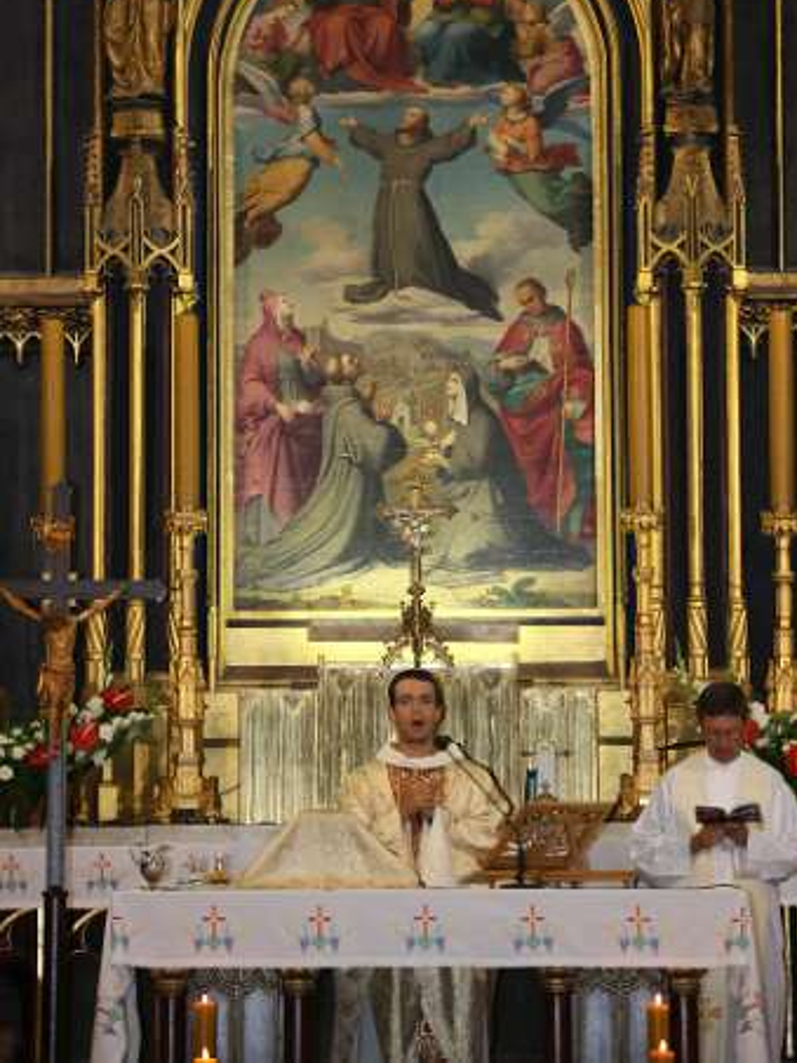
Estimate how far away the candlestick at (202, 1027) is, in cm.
1126.2
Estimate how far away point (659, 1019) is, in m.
11.297
